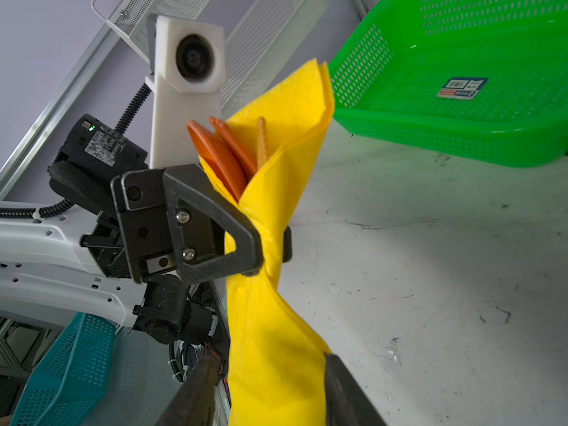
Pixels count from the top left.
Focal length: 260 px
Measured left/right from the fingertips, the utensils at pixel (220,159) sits 1.8cm to the left.
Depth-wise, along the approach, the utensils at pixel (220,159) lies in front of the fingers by 4.8cm.
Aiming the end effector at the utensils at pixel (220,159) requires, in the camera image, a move up.
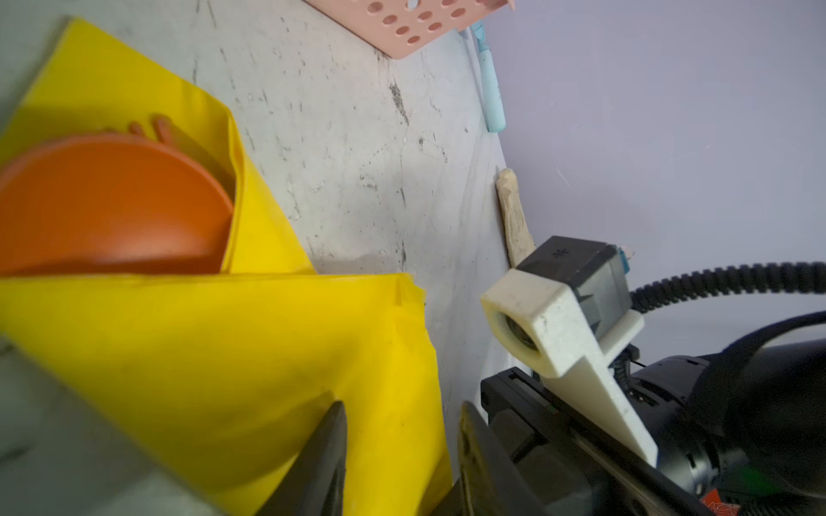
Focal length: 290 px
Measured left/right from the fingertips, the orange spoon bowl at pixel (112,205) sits 6.0cm to the left.
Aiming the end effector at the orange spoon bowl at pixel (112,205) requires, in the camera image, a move up.
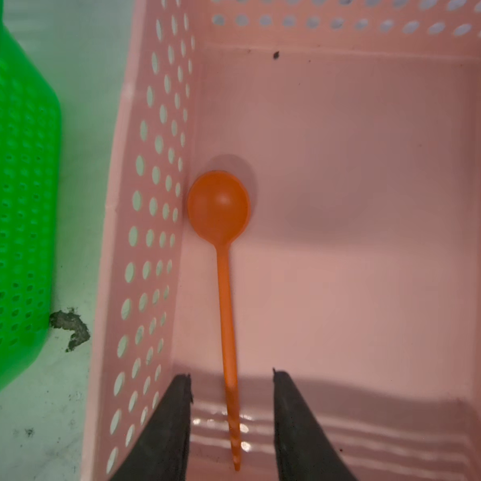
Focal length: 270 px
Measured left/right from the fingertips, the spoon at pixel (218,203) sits 0.4cm to the left.
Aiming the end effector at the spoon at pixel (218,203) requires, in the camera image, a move up.
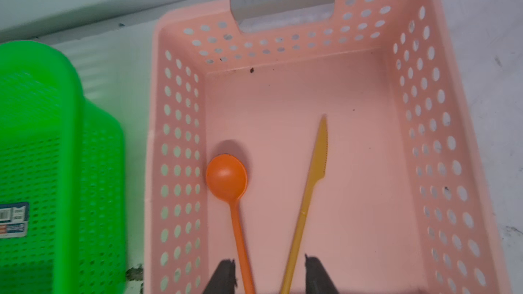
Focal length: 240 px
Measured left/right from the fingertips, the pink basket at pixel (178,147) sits 7.1cm to the left.
